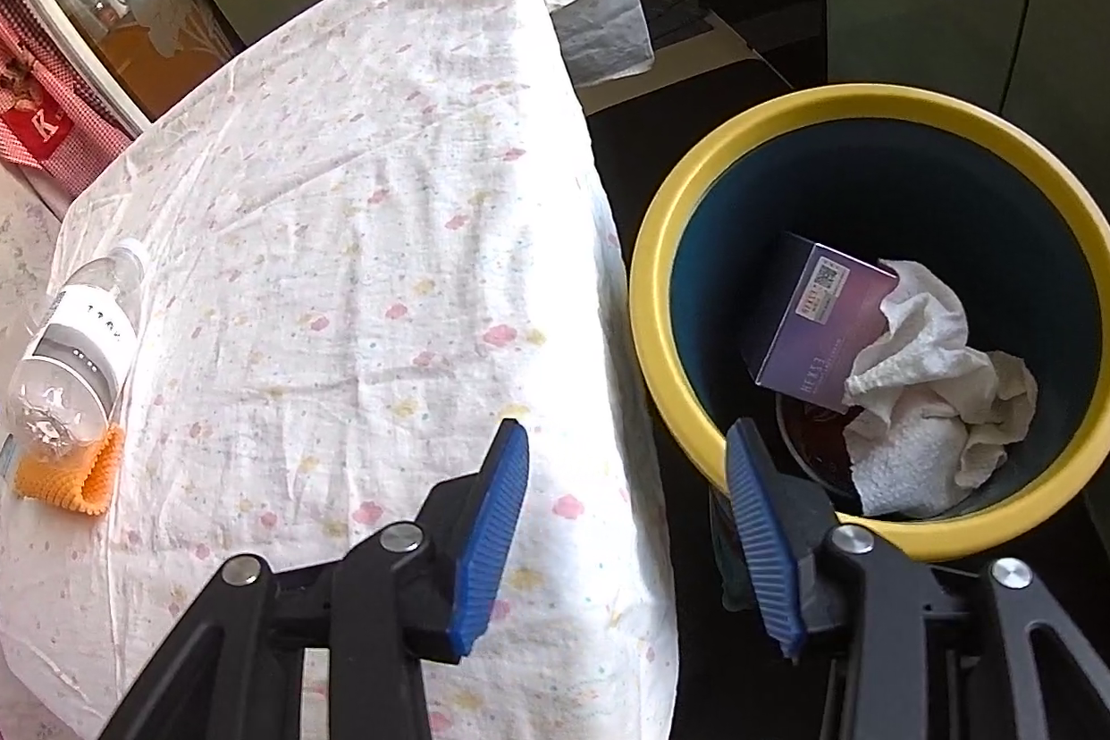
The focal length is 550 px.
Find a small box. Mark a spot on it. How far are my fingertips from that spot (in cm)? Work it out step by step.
Where the fingertips would meet: at (629, 451), depth ≈ 12.9 cm
Small box: at (817, 315), depth ≈ 25.7 cm
Forward = object depth - fingertip depth = 25.7 - 12.9 = 12.8 cm
Right of the fingertips ≈ 9.2 cm
Down from the fingertips ≈ -2.9 cm
Distance = √(forward² + right² + down²) = √(12.8² + 9.2² + (-2.9)²) = 16.0 cm
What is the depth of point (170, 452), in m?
0.190
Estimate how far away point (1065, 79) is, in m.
0.392
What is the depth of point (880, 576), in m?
0.066
